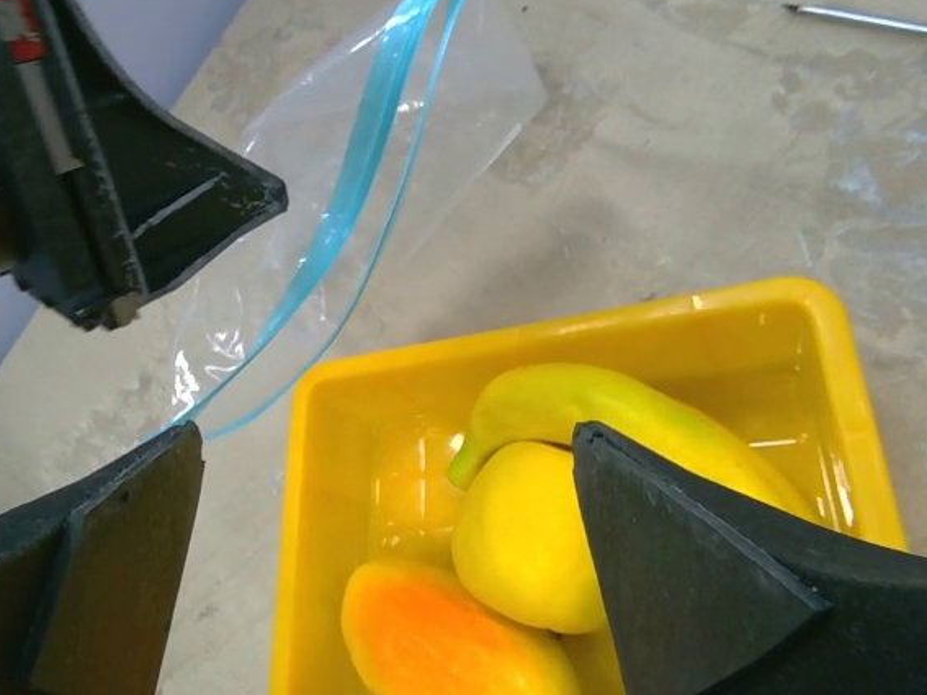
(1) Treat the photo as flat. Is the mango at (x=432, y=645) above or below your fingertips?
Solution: below
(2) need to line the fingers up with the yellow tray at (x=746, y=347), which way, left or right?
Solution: right
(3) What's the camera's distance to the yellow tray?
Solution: around 29.2 cm
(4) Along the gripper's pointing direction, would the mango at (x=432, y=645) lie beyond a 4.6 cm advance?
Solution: no
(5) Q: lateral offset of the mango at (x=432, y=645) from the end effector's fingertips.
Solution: 1.7 cm right
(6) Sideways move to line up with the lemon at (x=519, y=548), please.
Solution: 4.9 cm right
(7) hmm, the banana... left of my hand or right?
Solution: right
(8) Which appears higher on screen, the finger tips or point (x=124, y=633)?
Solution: the finger tips
